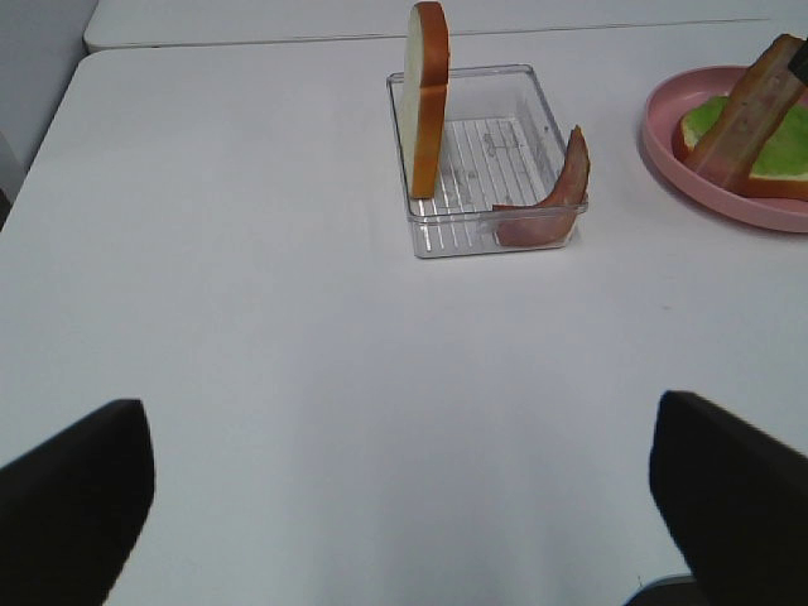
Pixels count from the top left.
how much further does the gripper need to advance to be level with the bread slice located at (x=419, y=116)
In mm, please. Answer in a sentence. Measured along the approach axis, the fingertips are short of the bread slice located at (x=419, y=116) by 377 mm.
distance left right from fingers to the bread slice located at (x=419, y=116)? In mm, please. Answer in a sentence. The left/right displacement of the bread slice located at (x=419, y=116) relative to the tool tip is 19 mm right.
